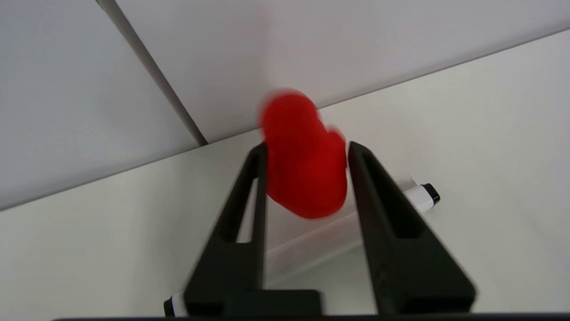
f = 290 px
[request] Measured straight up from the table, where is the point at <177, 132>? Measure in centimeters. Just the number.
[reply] 2.0
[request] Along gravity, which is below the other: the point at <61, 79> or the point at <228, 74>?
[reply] point at <228, 74>
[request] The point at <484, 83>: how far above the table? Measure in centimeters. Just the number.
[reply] 0.0
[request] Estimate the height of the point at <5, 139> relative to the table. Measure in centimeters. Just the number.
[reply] 5.4
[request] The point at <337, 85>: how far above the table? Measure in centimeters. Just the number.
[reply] 1.6
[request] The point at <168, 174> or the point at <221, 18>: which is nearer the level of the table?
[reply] point at <168, 174>
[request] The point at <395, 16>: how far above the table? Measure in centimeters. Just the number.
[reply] 5.9
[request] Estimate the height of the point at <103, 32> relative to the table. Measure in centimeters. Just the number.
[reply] 9.6
